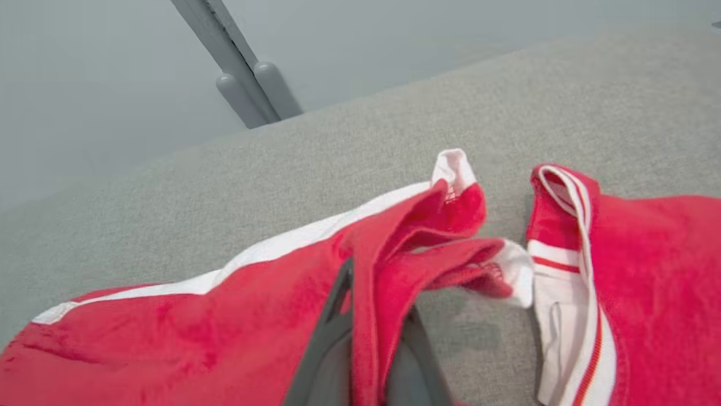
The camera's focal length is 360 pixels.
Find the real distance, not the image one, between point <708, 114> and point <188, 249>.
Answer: 35.7 centimetres
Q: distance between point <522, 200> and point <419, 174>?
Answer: 6.8 centimetres
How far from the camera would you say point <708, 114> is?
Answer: 21.4 centimetres
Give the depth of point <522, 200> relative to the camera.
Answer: 20.9 centimetres
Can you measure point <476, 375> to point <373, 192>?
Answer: 13.0 centimetres
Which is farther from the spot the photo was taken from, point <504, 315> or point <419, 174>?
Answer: point <419, 174>
